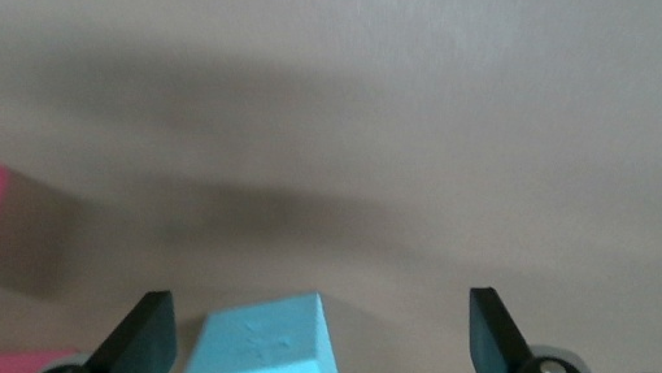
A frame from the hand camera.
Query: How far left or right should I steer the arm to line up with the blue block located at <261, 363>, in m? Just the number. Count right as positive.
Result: -0.031
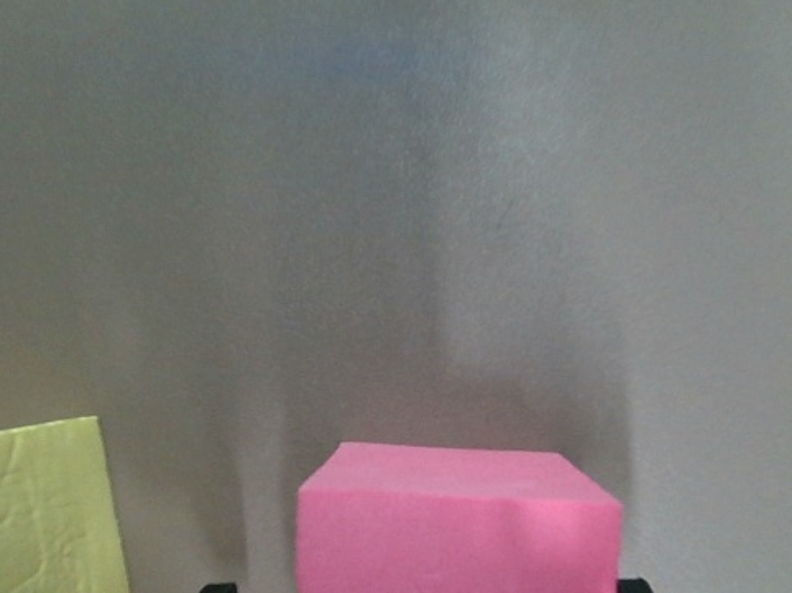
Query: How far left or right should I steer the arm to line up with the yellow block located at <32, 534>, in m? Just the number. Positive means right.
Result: -0.083
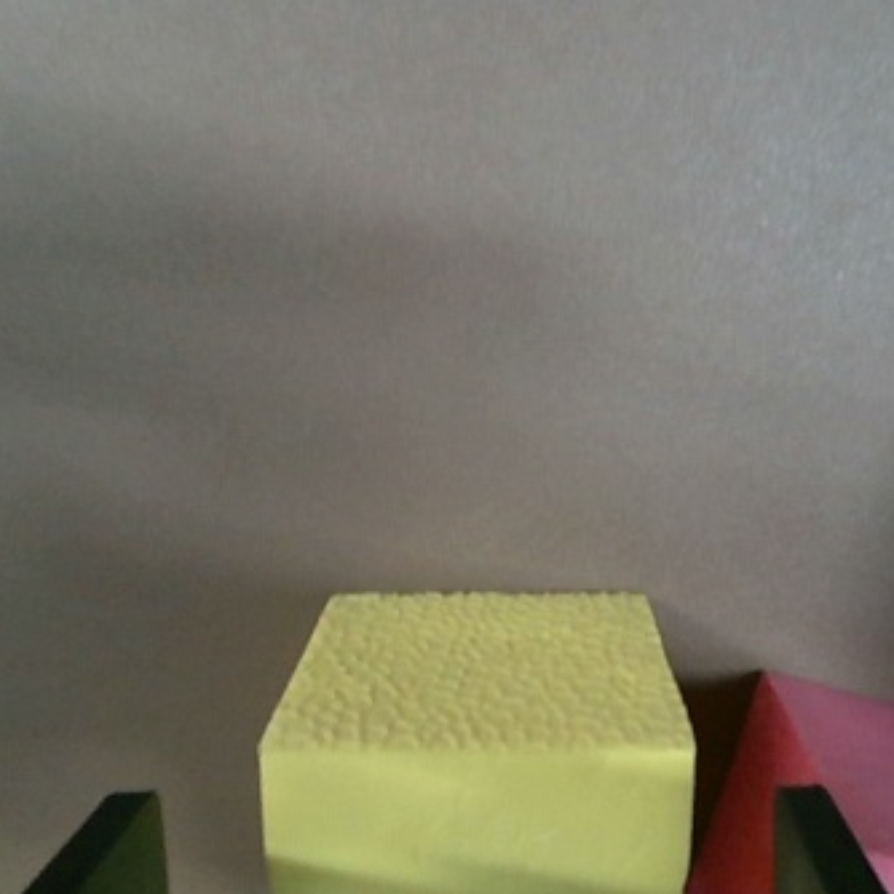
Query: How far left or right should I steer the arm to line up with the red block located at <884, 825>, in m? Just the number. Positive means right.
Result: +0.061
